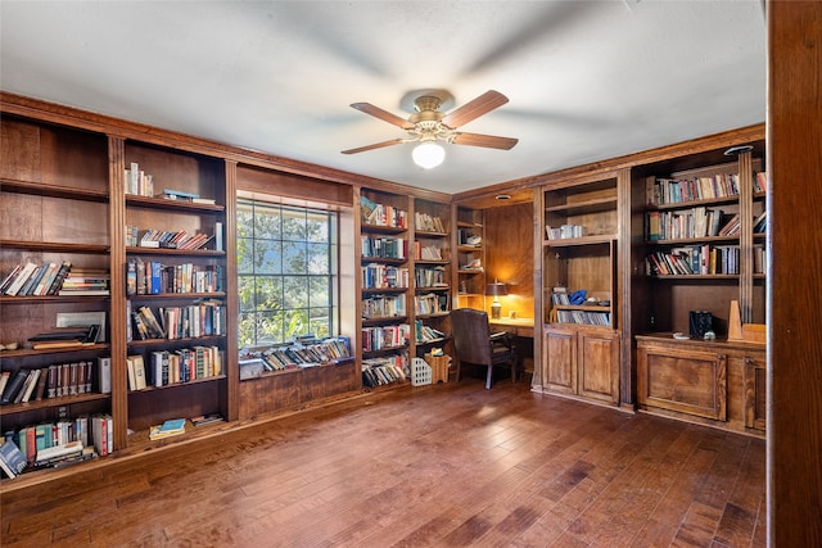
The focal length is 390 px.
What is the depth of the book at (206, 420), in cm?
343.8
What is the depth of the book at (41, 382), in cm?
269.3
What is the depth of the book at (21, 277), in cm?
259.6
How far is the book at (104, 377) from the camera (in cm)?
286.1
